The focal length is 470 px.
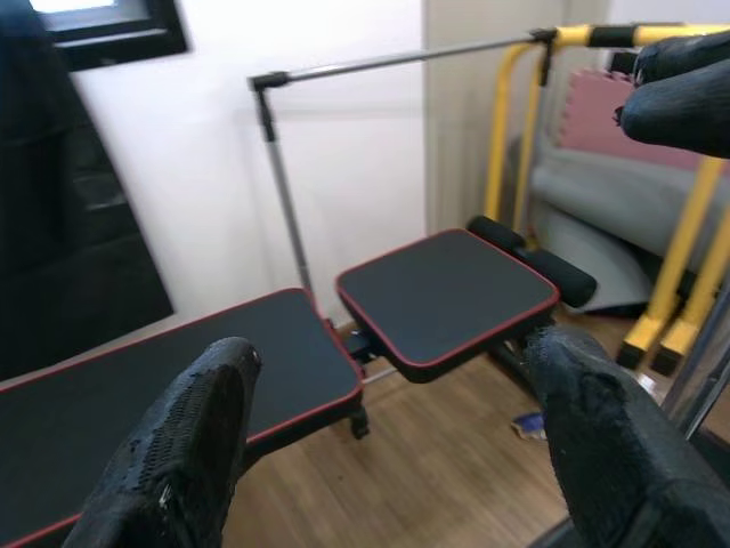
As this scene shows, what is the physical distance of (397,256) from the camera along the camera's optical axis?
0.919 meters

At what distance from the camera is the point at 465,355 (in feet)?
2.383

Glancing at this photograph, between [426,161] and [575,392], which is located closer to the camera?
[575,392]

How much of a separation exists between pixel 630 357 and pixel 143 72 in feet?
4.142

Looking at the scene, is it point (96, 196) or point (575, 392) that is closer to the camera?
point (575, 392)

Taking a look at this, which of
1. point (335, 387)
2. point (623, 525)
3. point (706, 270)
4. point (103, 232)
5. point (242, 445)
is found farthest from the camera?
point (706, 270)

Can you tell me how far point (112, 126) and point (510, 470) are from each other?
1.042 metres

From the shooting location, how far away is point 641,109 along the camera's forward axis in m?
0.160

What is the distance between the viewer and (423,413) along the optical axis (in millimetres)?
1148

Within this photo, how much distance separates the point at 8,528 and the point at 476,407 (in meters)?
0.916

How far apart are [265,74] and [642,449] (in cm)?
92.2

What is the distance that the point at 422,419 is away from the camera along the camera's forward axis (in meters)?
1.132

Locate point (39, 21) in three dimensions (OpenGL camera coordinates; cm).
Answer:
(-50.2, 38.3, -70.0)

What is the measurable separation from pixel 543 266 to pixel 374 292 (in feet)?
1.033

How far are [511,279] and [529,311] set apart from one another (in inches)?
3.46

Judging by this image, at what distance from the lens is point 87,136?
0.786m

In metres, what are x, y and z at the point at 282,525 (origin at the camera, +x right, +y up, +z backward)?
(-0.178, -0.515, -0.939)

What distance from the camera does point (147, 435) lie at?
0.069 m

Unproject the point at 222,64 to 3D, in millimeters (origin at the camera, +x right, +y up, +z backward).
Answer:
(-281, 400, -883)

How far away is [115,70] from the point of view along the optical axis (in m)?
0.798

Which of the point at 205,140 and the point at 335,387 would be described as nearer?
the point at 335,387

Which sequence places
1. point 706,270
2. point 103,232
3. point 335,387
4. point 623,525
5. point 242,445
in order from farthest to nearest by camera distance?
point 706,270
point 103,232
point 335,387
point 242,445
point 623,525

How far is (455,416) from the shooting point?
3.708 feet
